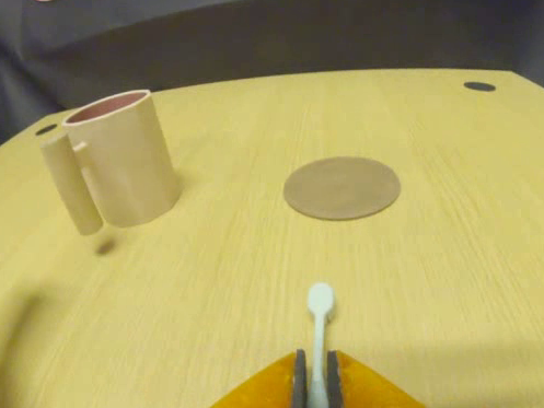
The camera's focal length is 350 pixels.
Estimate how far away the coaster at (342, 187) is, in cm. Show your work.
Physical size: about 8.8 cm
Edges: (285, 188), (400, 188)
Size in pixels = 400 - 285 = 115 px
Depth = focal length * physical size / size in pixels = 350 * 8.8 / 115 = 26.8 cm
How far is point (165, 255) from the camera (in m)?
0.208
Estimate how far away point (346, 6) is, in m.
0.528
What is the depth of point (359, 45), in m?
0.577
